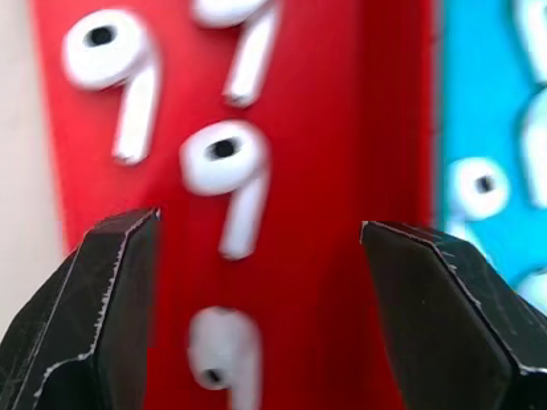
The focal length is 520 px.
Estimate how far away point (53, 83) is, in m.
0.110
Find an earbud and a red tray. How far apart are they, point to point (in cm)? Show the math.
Earbud: pixel (109, 50), depth ≈ 10.0 cm
Red tray: pixel (342, 110), depth ≈ 11.8 cm
Gap across the image ≈ 4.9 cm
Depth gap = 11.8 - 10.0 = 1.8 cm
Distance = √(gap across the image² + depth gap²) = √(4.9² + 1.8²) = 5.2 cm
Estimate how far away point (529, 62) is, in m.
0.124
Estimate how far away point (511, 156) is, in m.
0.128
